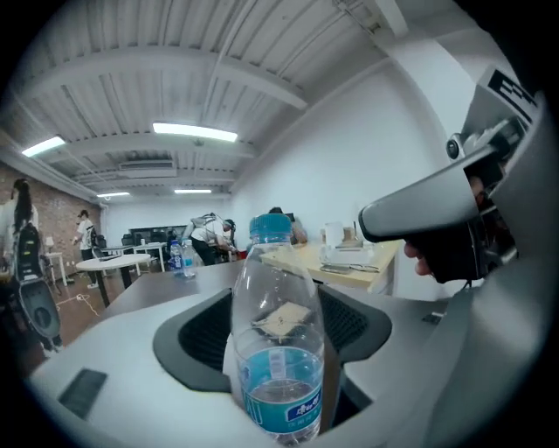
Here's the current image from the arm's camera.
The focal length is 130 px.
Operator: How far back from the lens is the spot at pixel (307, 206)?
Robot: 209.4 cm
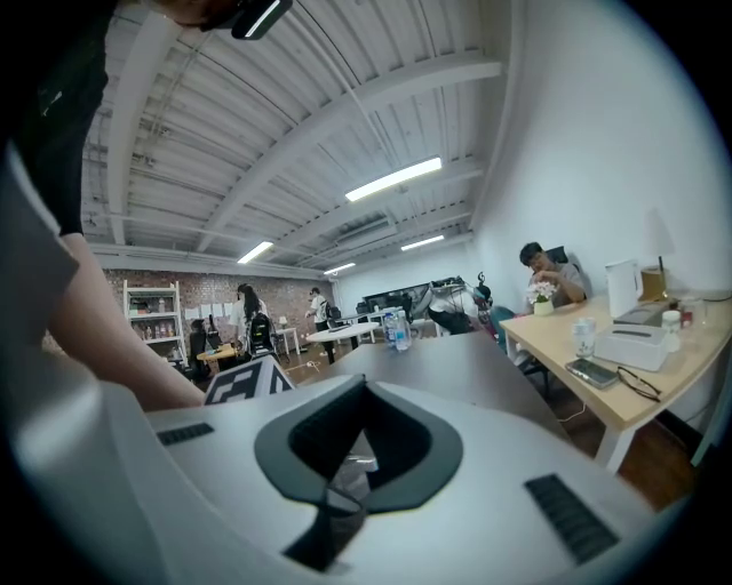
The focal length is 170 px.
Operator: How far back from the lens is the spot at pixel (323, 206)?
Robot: 309.2 cm
